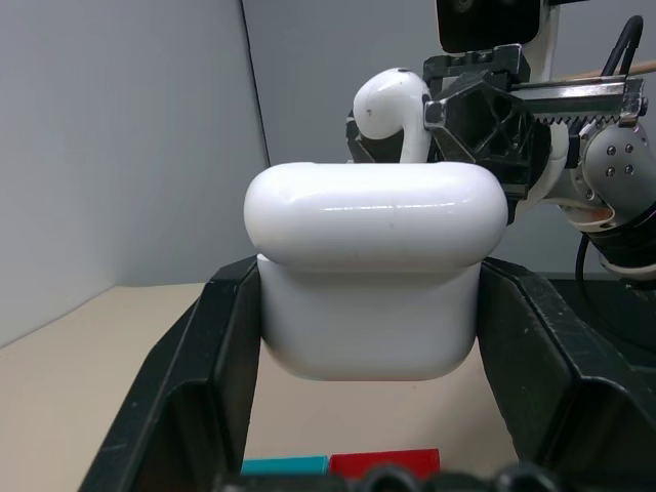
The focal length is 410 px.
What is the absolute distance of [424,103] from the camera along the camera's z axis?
4.64 inches

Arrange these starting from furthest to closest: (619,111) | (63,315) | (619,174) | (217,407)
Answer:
(63,315) → (619,174) → (619,111) → (217,407)

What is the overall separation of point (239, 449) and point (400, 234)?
0.156ft

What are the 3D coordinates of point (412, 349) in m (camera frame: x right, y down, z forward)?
(0.018, 0.022, 0.088)

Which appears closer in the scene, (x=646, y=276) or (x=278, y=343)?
(x=278, y=343)

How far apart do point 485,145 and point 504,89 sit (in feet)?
0.080

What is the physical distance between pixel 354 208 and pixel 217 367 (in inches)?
1.37

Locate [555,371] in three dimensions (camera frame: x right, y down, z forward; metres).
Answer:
(0.035, 0.019, 0.061)

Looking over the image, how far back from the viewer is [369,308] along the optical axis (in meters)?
0.085

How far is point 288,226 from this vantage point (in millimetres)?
72

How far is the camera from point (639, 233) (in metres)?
0.245

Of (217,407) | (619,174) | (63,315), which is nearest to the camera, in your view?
(217,407)

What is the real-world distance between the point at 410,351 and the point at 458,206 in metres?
0.034

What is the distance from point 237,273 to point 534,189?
0.165 metres

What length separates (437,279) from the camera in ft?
0.273

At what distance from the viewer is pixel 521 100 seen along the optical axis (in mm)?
123

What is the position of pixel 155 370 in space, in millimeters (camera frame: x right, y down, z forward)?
(-27, 19, 62)

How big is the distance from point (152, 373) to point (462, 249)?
5.6cm

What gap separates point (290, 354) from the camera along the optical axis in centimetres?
8.9

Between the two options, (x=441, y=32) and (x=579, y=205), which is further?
(x=579, y=205)

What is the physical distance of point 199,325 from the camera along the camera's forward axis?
2.70 inches

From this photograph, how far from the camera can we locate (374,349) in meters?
0.088

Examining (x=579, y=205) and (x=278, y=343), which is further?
(x=579, y=205)
